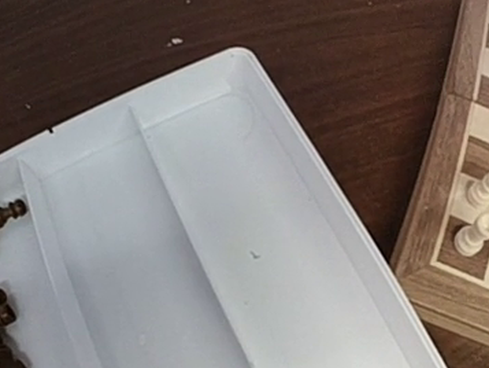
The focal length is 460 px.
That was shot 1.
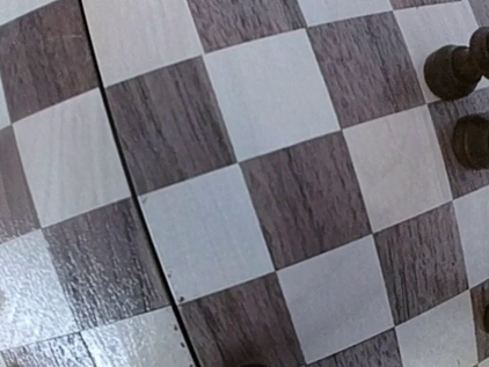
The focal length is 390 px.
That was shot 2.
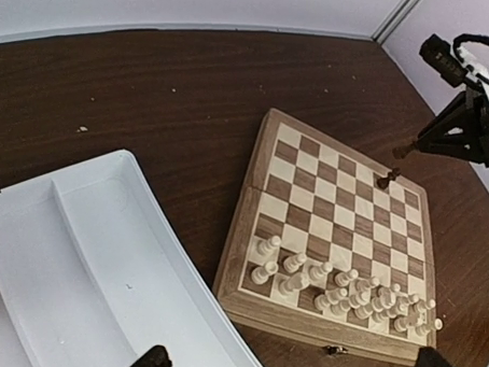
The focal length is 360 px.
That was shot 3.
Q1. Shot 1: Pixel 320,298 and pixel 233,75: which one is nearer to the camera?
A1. pixel 320,298

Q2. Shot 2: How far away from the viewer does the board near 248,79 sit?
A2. around 0.10 m

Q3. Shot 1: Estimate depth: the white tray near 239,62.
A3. around 0.29 m

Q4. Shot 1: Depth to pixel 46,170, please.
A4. around 0.29 m

